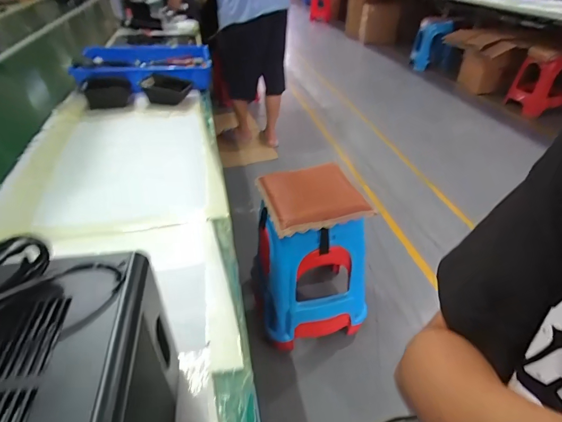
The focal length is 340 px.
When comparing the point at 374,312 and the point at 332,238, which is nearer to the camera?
the point at 332,238

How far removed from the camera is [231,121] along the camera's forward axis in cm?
266.6

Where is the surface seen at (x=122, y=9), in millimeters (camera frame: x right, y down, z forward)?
(-817, -1040, 1782)

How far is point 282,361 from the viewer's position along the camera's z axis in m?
1.187

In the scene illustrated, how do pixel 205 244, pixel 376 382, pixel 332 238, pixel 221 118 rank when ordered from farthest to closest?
pixel 221 118 > pixel 376 382 > pixel 332 238 > pixel 205 244

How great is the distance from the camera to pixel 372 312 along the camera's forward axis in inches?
51.08

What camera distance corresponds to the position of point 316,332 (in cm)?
118.0

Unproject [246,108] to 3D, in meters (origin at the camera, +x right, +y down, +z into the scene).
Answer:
(-0.259, -0.766, 2.567)

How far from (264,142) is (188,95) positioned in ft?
4.478

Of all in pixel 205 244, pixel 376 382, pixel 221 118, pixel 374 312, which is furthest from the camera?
pixel 221 118

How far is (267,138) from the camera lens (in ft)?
8.103

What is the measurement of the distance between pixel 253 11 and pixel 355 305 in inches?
66.10

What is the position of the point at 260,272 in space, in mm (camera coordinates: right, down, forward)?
(-75, 219, 1227)

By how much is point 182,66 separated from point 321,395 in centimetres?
124.8

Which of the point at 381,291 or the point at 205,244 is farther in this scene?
the point at 381,291

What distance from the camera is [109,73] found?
3.701ft

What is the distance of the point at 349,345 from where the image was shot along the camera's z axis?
4.081 feet

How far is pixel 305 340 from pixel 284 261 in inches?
14.15

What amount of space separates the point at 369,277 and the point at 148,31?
1742 mm

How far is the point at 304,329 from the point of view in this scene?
1.162m

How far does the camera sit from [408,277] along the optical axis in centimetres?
136.5

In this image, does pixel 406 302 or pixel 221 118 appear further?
pixel 221 118

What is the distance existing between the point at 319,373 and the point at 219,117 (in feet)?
6.409
